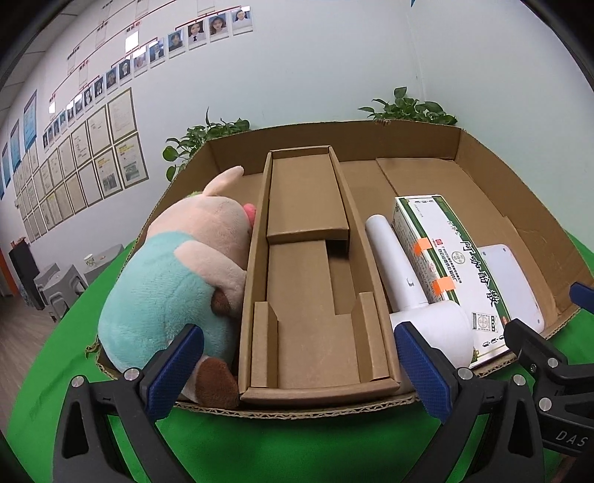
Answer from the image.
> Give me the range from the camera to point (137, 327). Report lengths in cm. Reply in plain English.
About 9 centimeters.
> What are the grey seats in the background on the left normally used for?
Sitting on
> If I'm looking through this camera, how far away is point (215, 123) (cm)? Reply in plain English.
I'd estimate 103 centimeters.
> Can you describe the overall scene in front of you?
An open cardboard box sits on a green-covered table, holding a plush toy on the left, a cardboard insert in the middle, and some white items with a printed carton on the right. Black gripper fingers with blue pads reach in from the bottom of the view. Behind the box are leafy plants and a pale wall with rows of photos and framed documents.
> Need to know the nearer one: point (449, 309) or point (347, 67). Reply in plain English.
The closer one is point (449, 309).
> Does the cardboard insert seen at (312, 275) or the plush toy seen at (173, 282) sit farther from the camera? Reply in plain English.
The cardboard insert is more distant.
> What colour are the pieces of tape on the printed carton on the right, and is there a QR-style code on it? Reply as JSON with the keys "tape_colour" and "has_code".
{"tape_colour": "orange", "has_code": true}
